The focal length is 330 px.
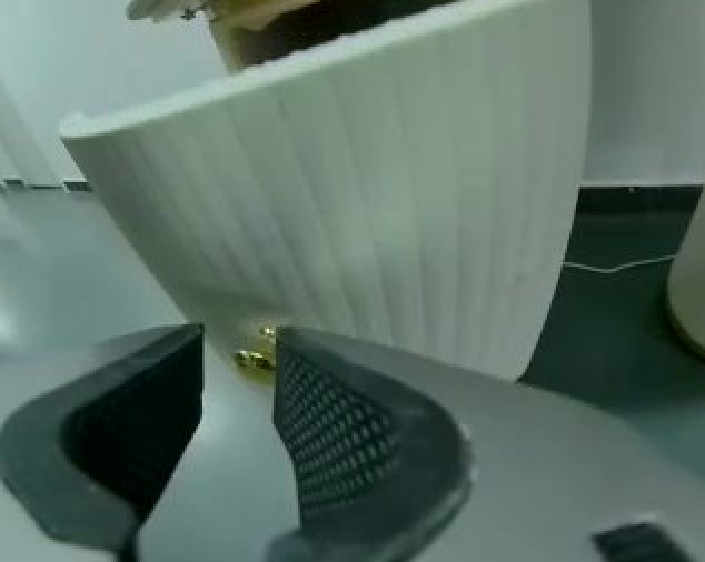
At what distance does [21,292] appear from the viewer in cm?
121.1

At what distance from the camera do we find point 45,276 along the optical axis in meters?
1.28

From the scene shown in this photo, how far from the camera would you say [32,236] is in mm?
1551

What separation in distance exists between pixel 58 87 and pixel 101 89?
0.42 meters

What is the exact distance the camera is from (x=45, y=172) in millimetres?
1822

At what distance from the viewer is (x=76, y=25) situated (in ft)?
2.50

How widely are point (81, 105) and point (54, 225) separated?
0.93 meters

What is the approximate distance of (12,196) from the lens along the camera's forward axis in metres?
2.17

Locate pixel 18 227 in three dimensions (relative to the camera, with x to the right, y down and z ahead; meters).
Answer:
(-2.378, -0.206, 1.672)

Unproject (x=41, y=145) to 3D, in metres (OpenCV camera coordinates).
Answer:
(-2.164, -0.823, 1.556)

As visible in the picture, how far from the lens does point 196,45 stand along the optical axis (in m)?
0.77

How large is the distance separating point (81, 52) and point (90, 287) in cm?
107.0

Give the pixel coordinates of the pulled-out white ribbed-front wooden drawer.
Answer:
(359, 163)

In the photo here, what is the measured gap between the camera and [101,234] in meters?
1.45
